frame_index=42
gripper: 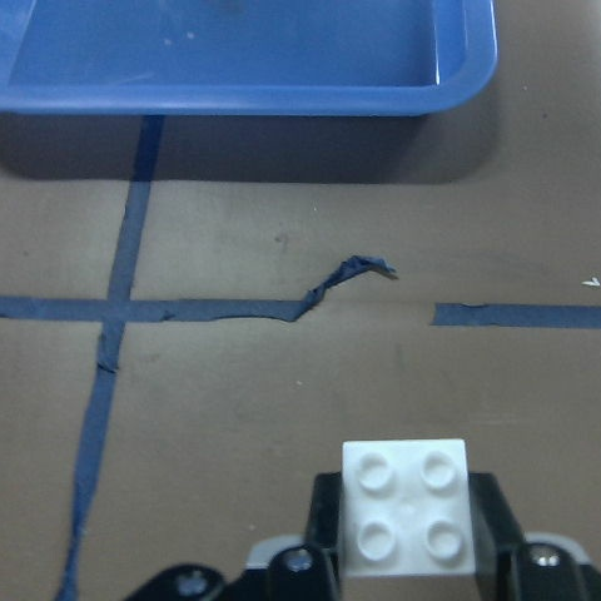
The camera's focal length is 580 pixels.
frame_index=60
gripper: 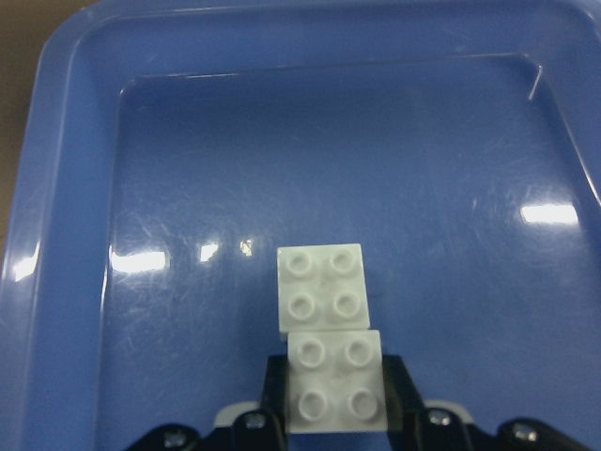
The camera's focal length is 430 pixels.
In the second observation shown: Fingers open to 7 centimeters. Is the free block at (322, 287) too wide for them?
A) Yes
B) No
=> B
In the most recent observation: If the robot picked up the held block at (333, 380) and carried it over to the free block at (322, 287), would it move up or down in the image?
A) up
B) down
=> A
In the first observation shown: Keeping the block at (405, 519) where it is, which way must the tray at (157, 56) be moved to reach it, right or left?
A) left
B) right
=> B
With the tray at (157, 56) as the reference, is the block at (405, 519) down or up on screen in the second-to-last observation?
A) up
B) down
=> B
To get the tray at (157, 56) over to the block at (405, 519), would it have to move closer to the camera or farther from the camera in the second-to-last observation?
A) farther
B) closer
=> B
